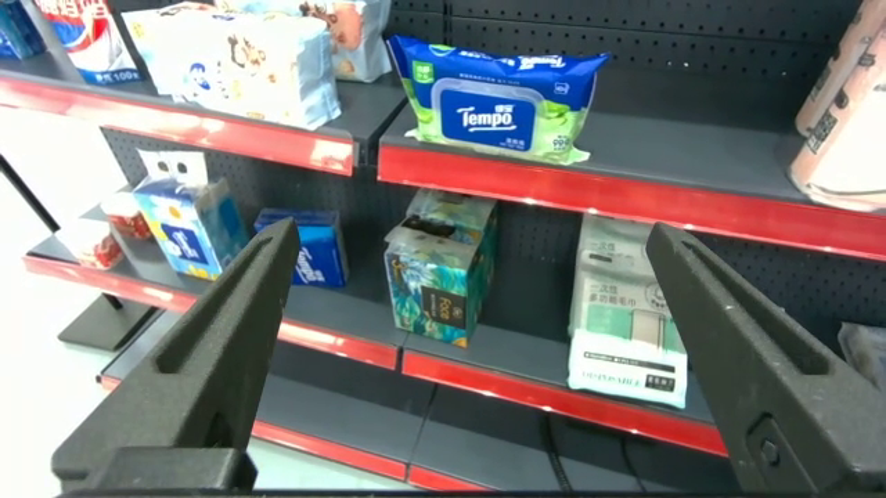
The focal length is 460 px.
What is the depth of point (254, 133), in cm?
53.4
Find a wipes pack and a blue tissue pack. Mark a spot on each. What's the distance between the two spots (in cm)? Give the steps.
Wipes pack: pixel (496, 104), depth ≈ 43.6 cm
Blue tissue pack: pixel (321, 264), depth ≈ 82.5 cm
Difference across the image ≈ 31.7 cm
Depth difference = 82.5 - 43.6 = 38.9 cm
Distance = √(difference across the image² + depth difference²) = √(31.7² + 38.9²) = 50.2 cm
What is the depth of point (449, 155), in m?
0.490
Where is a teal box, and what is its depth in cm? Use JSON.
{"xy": [440, 242], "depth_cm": 67.3}
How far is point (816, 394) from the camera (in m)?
0.070
